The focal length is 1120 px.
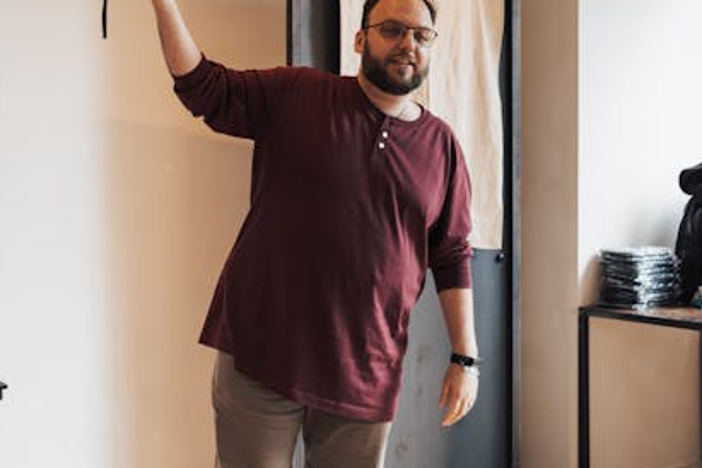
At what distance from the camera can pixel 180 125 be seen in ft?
11.4

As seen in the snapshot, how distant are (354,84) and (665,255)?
1.96 meters

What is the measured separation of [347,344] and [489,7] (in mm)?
1720

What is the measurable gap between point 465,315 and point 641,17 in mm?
2074

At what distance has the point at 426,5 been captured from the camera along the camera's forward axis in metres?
2.56

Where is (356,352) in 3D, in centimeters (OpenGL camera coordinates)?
(1, -26, -249)

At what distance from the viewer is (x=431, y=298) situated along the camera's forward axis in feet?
12.4

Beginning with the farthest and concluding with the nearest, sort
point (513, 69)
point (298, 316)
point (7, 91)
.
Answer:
point (513, 69), point (7, 91), point (298, 316)

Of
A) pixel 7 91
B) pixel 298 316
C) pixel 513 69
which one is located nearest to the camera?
pixel 298 316

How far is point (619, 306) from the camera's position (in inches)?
161

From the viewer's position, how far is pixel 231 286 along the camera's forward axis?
252cm

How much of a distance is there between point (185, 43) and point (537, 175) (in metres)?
2.21

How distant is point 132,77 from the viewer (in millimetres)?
3373

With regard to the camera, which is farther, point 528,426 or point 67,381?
point 528,426

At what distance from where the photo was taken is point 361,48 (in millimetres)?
2608

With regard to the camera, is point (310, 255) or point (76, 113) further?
point (76, 113)

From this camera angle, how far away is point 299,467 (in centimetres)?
352

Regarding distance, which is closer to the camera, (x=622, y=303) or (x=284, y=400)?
(x=284, y=400)

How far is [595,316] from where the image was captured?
4.13m

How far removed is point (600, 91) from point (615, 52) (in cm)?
17

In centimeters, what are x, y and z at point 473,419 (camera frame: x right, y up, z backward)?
(42, -63, -389)

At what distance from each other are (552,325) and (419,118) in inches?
72.1

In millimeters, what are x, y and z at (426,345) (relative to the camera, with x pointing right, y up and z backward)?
(250, -372, -3768)
